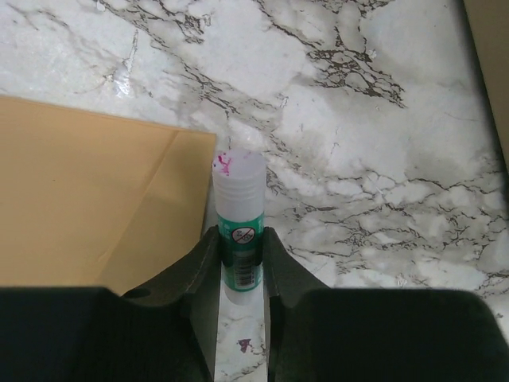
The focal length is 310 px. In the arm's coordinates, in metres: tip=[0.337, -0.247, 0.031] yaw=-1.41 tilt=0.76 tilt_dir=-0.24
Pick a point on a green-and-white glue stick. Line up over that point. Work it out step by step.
Green-and-white glue stick: pixel (238, 215)
Going straight down, the gripper lands at: (243, 234)
Error right in the picture: about -0.010 m
Error up in the picture: about 0.017 m
Picture right, in the arm's axes = (cos(yaw), sin(yaw)) = (cos(-1.41), sin(-1.41)) = (0.160, -0.987)
Picture up, in the arm's axes = (-sin(yaw), cos(yaw)) = (0.987, 0.160)
Move = error right * picture right + error up * picture up = -0.010 * (0.160, -0.987) + 0.017 * (0.987, 0.160) = (0.015, 0.013) m
New position = tip + move = (0.337, -0.247) + (0.015, 0.013) = (0.352, -0.234) m
Length of the move = sqrt(0.015^2 + 0.013^2) = 0.01985 m
Already lined up (within 0.02 m)? 0.01985 < 0.02, so yes
